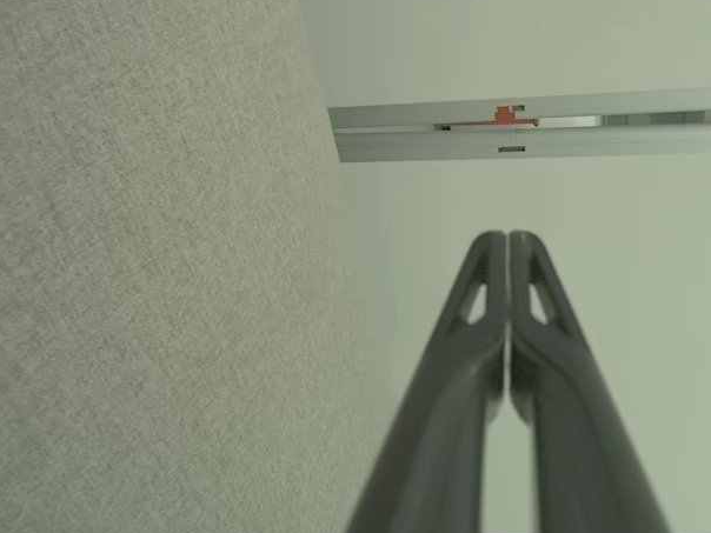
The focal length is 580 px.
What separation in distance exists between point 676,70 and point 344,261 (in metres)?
0.475

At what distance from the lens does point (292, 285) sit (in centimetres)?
35.2

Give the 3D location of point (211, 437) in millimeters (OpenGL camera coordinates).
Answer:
(-59, -72, -269)

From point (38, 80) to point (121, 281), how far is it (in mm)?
69

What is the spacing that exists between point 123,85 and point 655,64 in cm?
60.8

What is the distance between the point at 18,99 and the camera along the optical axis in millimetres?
180

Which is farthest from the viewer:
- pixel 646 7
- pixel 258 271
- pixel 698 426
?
pixel 698 426

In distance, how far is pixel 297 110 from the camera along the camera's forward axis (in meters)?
0.369

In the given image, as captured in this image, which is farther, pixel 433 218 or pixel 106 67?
pixel 433 218

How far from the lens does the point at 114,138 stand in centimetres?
21.4

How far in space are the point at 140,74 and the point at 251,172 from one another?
8.8 cm

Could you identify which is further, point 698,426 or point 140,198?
point 698,426

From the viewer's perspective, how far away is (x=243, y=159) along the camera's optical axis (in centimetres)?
29.8

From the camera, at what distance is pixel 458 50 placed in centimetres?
66.9

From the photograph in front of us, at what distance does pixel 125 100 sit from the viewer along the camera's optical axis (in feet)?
0.720

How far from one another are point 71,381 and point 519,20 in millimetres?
600

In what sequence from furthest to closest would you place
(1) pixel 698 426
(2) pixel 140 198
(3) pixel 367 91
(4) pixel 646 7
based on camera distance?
(1) pixel 698 426 > (3) pixel 367 91 > (4) pixel 646 7 > (2) pixel 140 198

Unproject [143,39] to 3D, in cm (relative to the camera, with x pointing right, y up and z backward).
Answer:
(-7.8, 8.5, -22.8)

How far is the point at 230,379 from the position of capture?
0.283m

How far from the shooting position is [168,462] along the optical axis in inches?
9.52

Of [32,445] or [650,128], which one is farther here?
[650,128]

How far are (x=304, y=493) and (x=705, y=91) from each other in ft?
2.010

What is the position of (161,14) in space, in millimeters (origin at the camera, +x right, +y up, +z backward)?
(-75, 99, -238)
